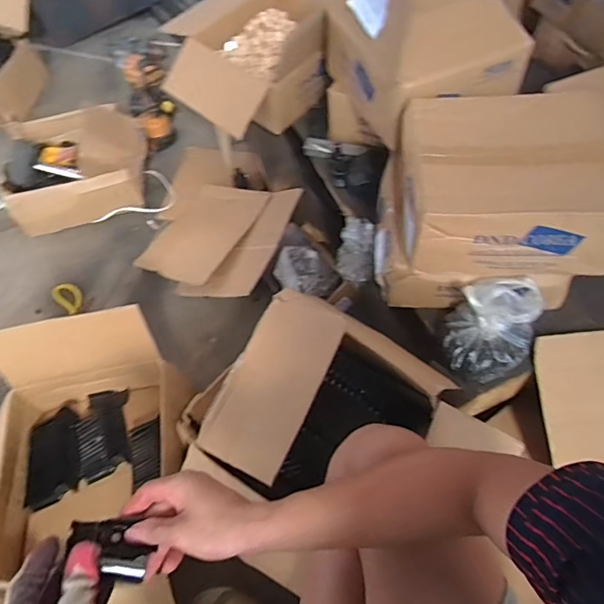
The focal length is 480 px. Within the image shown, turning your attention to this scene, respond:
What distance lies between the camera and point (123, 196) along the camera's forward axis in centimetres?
124.6

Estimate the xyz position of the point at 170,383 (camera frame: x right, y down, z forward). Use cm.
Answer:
(-24.1, 14.9, 86.9)

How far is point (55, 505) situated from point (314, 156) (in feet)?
2.878

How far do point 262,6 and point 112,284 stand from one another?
0.866m

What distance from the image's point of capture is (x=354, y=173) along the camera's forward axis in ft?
3.429

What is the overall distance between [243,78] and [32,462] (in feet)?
3.004

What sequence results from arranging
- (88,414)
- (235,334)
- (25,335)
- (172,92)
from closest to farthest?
(25,335), (88,414), (235,334), (172,92)

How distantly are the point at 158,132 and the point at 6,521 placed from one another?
1066 mm

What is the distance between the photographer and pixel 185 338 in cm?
107.8

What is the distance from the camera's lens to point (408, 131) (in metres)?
0.807

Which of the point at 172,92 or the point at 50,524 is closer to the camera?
the point at 50,524

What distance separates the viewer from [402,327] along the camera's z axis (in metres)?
1.099

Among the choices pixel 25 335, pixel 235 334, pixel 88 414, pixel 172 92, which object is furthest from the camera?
pixel 172 92

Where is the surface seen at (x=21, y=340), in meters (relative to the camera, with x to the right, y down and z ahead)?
(-0.466, 0.065, 0.791)

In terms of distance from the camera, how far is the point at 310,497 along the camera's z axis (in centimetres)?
45.3

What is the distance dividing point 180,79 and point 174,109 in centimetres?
35.5

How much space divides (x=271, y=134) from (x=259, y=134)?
0.109 feet

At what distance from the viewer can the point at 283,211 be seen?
108.1 cm

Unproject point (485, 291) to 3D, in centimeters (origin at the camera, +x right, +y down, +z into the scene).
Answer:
(28.3, -1.7, 73.2)

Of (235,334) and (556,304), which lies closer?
(556,304)

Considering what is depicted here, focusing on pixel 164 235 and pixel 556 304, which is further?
pixel 164 235

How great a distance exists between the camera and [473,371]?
78.1cm

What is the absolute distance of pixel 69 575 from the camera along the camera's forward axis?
396mm
